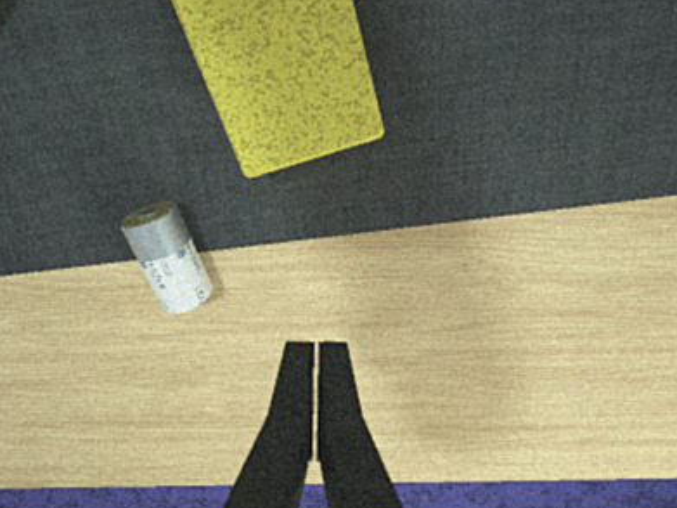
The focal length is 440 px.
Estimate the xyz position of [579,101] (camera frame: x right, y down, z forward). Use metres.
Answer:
(0.134, -0.086, 0.250)

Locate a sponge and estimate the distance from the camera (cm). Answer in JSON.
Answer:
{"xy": [272, 37], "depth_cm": 18.6}

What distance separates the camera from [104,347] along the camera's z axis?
1.042 feet

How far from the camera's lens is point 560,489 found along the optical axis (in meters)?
1.494

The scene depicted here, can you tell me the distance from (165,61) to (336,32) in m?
0.098

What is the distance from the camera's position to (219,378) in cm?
34.0

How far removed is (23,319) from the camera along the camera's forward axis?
30.1 cm

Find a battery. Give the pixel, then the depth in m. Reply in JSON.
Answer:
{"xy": [167, 255], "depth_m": 0.246}

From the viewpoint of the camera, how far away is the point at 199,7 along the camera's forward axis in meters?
0.178

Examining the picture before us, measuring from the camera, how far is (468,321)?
32.6cm

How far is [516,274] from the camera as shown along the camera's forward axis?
308 mm

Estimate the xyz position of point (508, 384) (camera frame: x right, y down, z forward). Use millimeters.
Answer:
(133, 103, 360)

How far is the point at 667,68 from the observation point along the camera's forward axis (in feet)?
0.800
